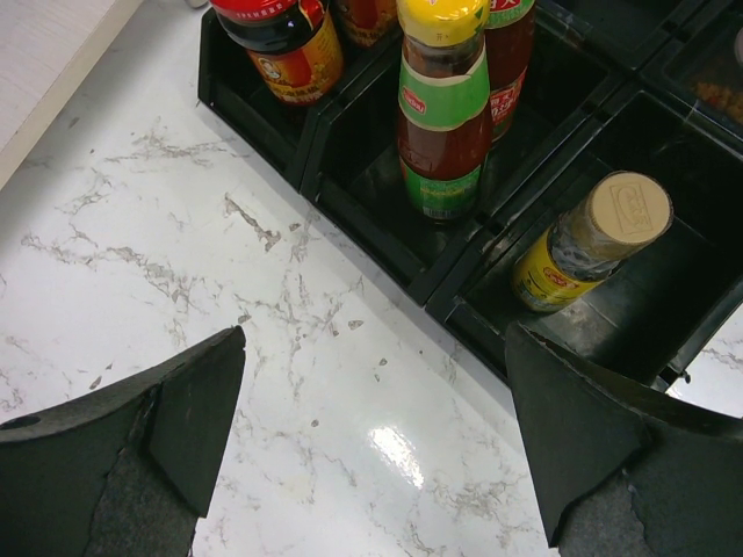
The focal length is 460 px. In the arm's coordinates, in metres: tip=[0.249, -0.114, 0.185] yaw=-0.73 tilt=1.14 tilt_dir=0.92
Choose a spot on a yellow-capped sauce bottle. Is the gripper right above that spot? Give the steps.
Yellow-capped sauce bottle: pixel (625, 214)
Going straight down, the gripper lands at: (420, 368)
Offset right in the picture ≈ 0.090 m
Offset up in the picture ≈ 0.045 m
Picture right, in the arm's axes = (cos(yaw), sin(yaw)) = (cos(-0.73), sin(-0.73)) = (0.745, -0.667)
Picture up, in the arm's axes = (-sin(yaw), cos(yaw)) = (0.667, 0.745)
Move = offset right * picture right + offset up * picture up = 0.090 * (0.745, -0.667) + 0.045 * (0.667, 0.745) = (0.097, -0.027) m
Target = tip + move = (0.249, -0.114) + (0.097, -0.027) = (0.346, -0.141) m
Length of the move = sqrt(0.097^2 + (-0.027)^2) = 0.101 m
Lined up (within 0.02 m)? 0.101 >= 0.02, so no
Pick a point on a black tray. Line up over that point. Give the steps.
Black tray: pixel (646, 322)
Going straight down, the gripper lands at: (420, 368)
Offset right in the picture ≈ 0.149 m
Offset up in the picture ≈ 0.026 m
Picture right, in the arm's axes = (cos(yaw), sin(yaw)) = (cos(-0.73), sin(-0.73)) = (0.745, -0.667)
Picture up, in the arm's axes = (-sin(yaw), cos(yaw)) = (0.667, 0.745)
Move = offset right * picture right + offset up * picture up = 0.149 * (0.745, -0.667) + 0.026 * (0.667, 0.745) = (0.128, -0.080) m
Target = tip + move = (0.249, -0.114) + (0.128, -0.080) = (0.377, -0.194) m
Length of the move = sqrt(0.128^2 + (-0.080)^2) = 0.151 m
Already lined up (within 0.02 m)? 0.151 >= 0.02, so no
